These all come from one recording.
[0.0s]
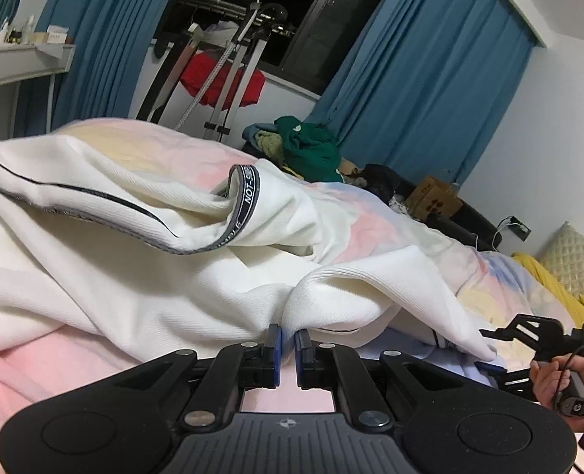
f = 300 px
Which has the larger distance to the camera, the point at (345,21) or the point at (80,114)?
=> point at (345,21)
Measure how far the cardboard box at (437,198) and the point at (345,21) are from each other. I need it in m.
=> 1.34
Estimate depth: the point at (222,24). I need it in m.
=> 1.82
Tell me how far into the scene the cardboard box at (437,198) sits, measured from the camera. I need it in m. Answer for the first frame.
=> 1.85
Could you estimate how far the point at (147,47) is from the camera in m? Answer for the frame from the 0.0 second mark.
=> 1.31
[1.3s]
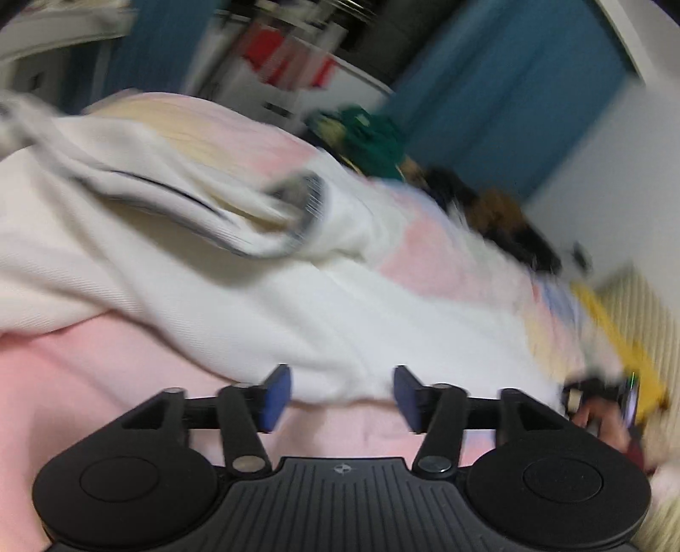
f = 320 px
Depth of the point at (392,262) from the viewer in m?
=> 0.42
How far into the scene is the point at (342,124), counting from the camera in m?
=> 1.40
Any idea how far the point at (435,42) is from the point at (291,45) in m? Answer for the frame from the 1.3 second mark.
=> 1.02
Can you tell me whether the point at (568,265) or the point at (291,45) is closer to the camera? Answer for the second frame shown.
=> point at (291,45)
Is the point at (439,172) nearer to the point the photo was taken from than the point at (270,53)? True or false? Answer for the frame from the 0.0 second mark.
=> false
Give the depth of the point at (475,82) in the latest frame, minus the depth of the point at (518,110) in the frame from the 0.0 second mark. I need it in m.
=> -0.22
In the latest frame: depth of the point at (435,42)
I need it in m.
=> 1.43
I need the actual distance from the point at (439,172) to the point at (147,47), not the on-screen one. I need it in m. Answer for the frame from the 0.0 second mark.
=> 2.11
